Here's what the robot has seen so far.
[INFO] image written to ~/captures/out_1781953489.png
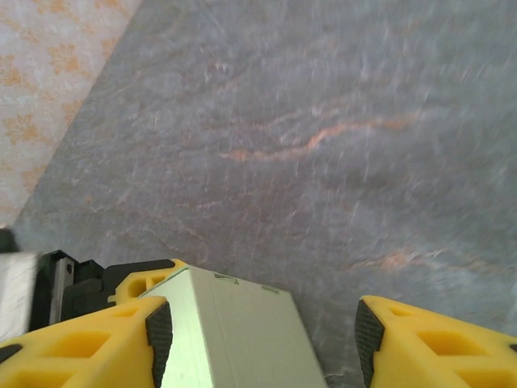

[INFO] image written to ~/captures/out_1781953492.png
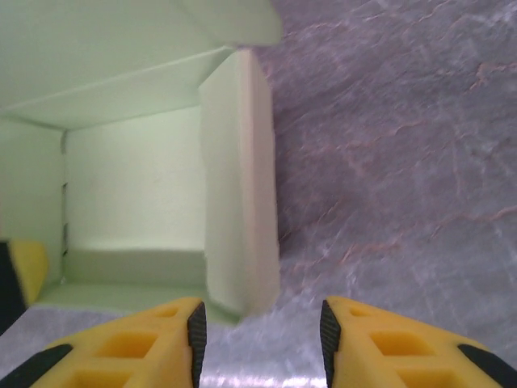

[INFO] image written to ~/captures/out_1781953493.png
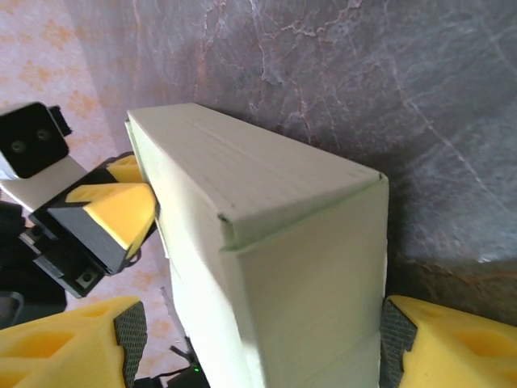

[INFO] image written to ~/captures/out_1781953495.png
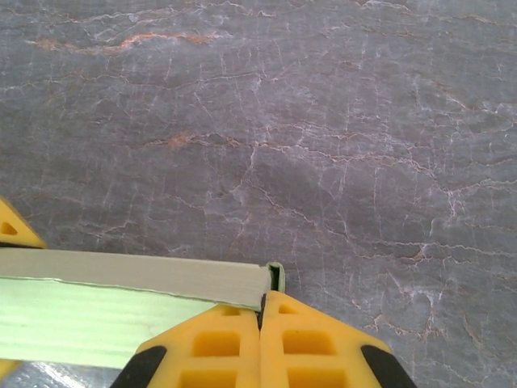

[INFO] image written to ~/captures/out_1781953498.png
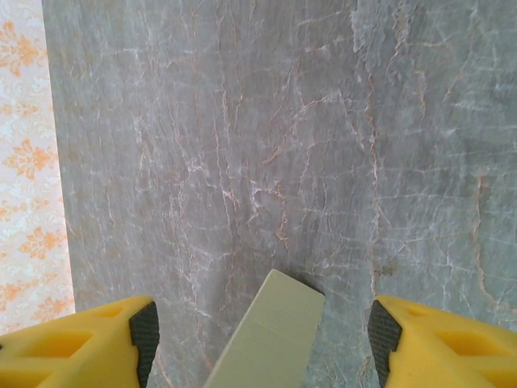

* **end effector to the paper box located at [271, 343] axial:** 0.046 m
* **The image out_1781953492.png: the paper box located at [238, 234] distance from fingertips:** 0.038 m
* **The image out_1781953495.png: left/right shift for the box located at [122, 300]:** left 0.050 m
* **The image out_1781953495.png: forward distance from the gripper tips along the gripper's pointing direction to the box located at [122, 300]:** 0.014 m
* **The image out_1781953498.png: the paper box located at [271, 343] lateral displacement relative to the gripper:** right 0.005 m
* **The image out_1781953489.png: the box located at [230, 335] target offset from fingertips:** left 0.015 m, down 0.049 m, forward 0.031 m
